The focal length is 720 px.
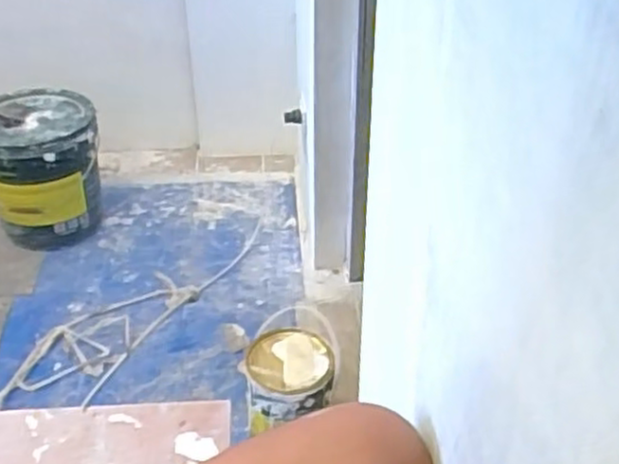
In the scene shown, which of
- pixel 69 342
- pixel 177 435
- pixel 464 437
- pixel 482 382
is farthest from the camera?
pixel 69 342

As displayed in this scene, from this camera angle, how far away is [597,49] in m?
0.248

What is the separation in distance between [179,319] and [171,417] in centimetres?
93.1

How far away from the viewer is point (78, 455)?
0.652 m

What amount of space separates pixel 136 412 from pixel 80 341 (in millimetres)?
904

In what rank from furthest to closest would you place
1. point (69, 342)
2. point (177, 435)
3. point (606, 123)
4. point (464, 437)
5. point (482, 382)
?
point (69, 342), point (177, 435), point (464, 437), point (482, 382), point (606, 123)

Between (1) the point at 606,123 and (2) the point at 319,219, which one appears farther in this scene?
(2) the point at 319,219

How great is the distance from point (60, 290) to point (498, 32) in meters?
1.489

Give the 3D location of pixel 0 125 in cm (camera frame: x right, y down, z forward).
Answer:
(-69.0, -23.8, 160.9)

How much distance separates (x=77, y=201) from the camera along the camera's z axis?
1.721 m

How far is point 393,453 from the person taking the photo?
0.514 metres

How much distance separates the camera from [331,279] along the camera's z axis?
5.676ft

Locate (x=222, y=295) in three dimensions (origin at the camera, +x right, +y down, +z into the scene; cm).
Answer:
(-20.2, 14.8, 166.5)

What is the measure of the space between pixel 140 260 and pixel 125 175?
1.236 feet

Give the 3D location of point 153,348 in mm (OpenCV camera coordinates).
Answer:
(-335, 249, 1543)

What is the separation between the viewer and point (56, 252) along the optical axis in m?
1.753

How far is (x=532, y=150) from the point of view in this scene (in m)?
0.319

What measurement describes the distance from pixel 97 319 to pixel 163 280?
0.573ft

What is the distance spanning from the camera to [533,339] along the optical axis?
0.317 meters

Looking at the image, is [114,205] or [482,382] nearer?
[482,382]

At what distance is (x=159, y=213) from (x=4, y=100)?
0.463 metres

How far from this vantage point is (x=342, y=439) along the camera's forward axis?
51.1 cm

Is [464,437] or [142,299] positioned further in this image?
[142,299]
